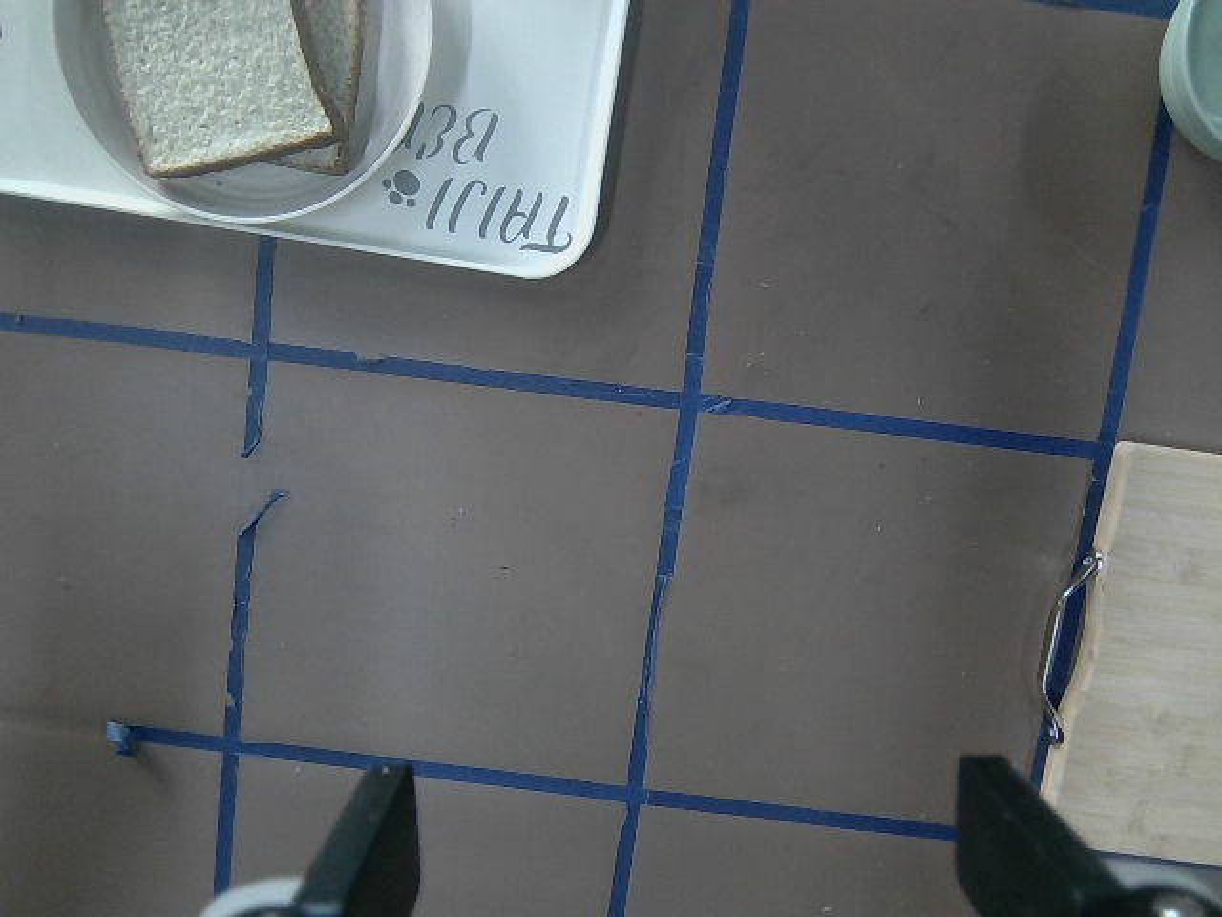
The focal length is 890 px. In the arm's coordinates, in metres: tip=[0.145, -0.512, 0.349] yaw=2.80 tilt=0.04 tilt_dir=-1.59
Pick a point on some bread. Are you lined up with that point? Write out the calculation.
Bread: at (214, 71)
Where the gripper would land: (646, 515)
Gap right in the picture ≈ -0.214 m
Gap up in the picture ≈ 0.237 m
Picture right, in the arm's axes = (cos(yaw), sin(yaw)) = (cos(2.80), sin(2.80)) = (-0.942, 0.335)
Picture up, in the arm's axes = (-sin(yaw), cos(yaw)) = (-0.335, -0.942)
Move = gap right · picture right + gap up · picture up = -0.214 · (-0.942, 0.335) + 0.237 · (-0.335, -0.942) = (0.122, -0.295) m
Goal = tip + move = (0.145, -0.512) + (0.122, -0.295) = (0.267, -0.807) m
Length of the move = √(0.122² + (-0.295)²) = 0.319 m
Lined up (within 0.02 m)? 0.319 ≥ 0.02, so no
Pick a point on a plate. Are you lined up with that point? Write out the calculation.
Plate: at (260, 191)
Where the gripper would land: (646, 515)
Gap right in the picture ≈ -0.211 m
Gap up in the picture ≈ 0.186 m
Picture right, in the arm's axes = (cos(yaw), sin(yaw)) = (cos(2.80), sin(2.80)) = (-0.942, 0.335)
Picture up, in the arm's axes = (-sin(yaw), cos(yaw)) = (-0.335, -0.942)
Move = gap right · picture right + gap up · picture up = -0.211 · (-0.942, 0.335) + 0.186 · (-0.335, -0.942) = (0.136, -0.246) m
Goal = tip + move = (0.145, -0.512) + (0.136, -0.246) = (0.281, -0.758) m
Length of the move = √(0.136² + (-0.246)²) = 0.281 m
Lined up (within 0.02 m)? 0.281 ≥ 0.02, so no
